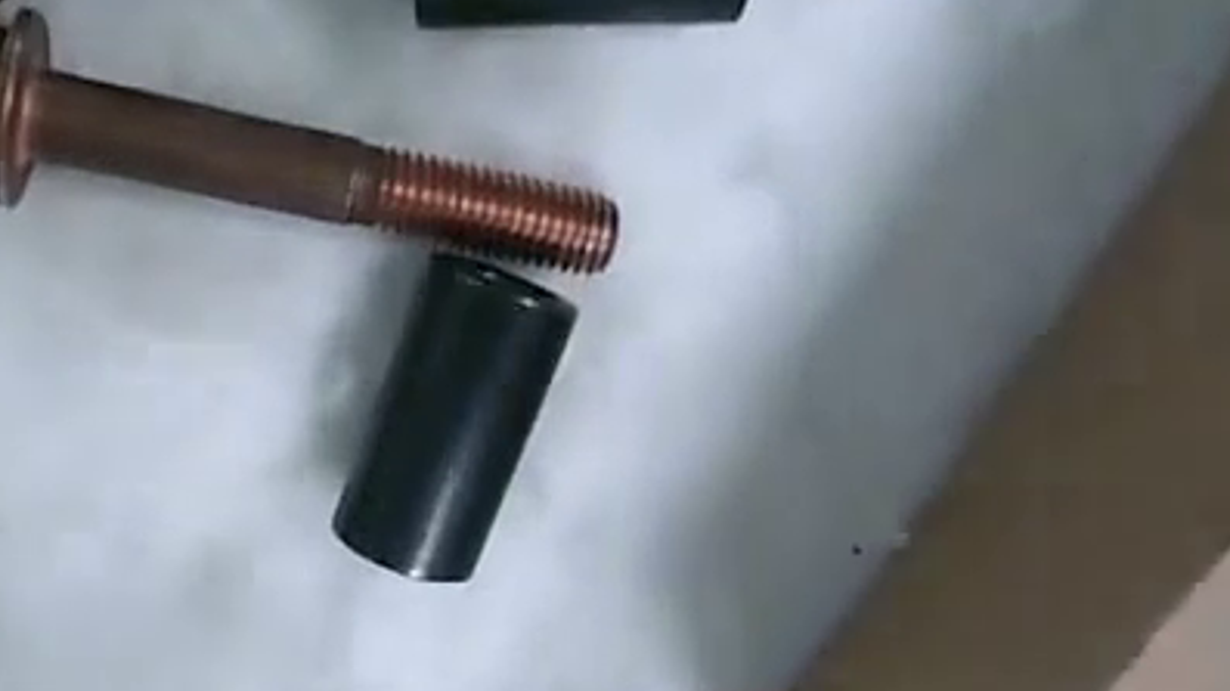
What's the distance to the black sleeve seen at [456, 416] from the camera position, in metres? 0.152
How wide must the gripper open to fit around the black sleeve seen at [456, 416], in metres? 0.017
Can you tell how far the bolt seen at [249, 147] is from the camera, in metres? 0.150
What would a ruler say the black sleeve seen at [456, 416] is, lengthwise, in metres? 0.035
